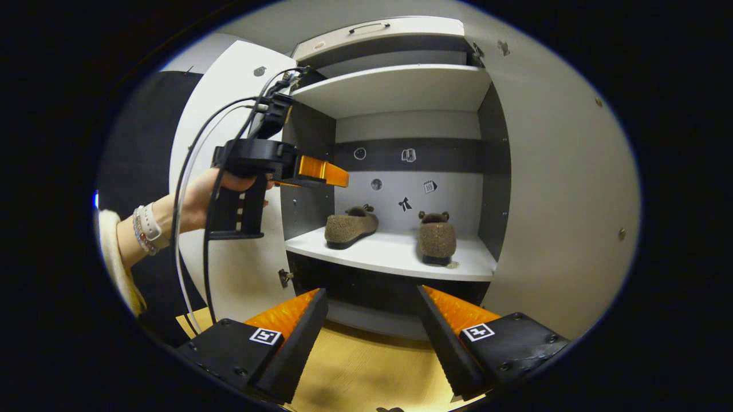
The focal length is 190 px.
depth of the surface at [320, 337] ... 0.41 meters
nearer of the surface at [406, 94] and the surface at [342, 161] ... The surface at [406, 94]
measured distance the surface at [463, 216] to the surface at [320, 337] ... 0.61 meters
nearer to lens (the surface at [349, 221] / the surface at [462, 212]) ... The surface at [349, 221]
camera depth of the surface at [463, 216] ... 0.51 meters
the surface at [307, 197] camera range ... 0.52 meters
